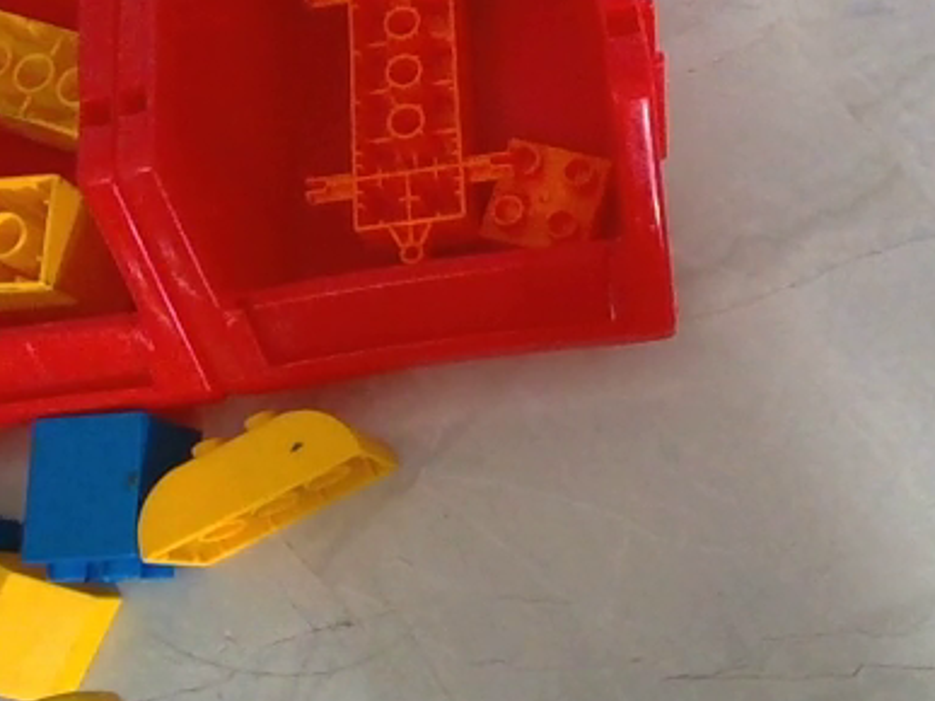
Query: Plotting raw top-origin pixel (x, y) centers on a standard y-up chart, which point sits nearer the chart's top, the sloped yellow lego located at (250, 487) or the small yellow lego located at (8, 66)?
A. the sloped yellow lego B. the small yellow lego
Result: A.
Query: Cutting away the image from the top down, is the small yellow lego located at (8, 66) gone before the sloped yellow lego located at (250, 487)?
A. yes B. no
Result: A.
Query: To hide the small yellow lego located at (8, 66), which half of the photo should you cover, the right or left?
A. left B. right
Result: A.
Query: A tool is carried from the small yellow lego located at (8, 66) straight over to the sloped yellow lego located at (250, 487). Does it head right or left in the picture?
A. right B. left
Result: A.
